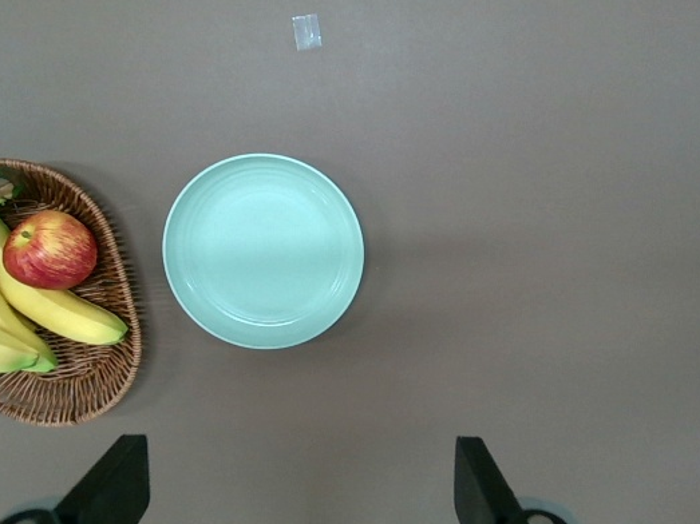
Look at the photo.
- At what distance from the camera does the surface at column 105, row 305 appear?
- 0.531 meters
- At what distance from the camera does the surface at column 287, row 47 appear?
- 0.488 meters
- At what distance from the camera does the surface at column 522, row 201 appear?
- 0.525 meters
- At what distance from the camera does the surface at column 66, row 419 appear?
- 0.537 meters
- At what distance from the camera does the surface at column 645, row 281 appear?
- 0.547 meters
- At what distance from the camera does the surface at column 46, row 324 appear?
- 0.494 meters
